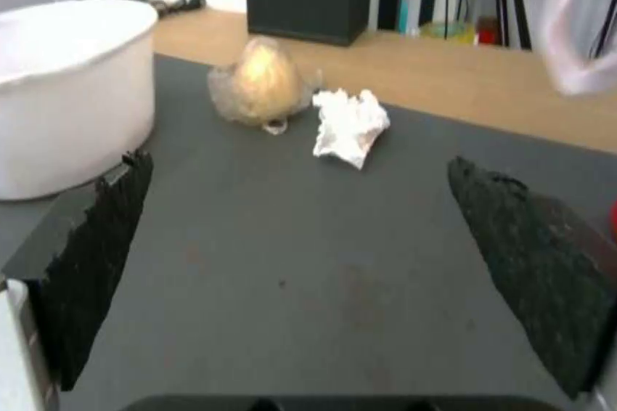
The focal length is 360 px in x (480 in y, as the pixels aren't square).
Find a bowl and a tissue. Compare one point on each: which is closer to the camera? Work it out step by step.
Bowl: pixel (37, 93), depth: about 25.6 cm
Tissue: pixel (350, 126), depth: about 35.3 cm
Comparison: 25.6 < 35.3
Answer: bowl
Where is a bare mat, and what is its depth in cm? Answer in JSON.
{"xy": [283, 282], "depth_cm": 25.4}
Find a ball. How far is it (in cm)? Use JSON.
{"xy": [260, 81], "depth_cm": 37.7}
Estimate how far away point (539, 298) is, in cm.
8.4
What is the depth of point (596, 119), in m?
0.406
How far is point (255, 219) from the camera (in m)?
0.300
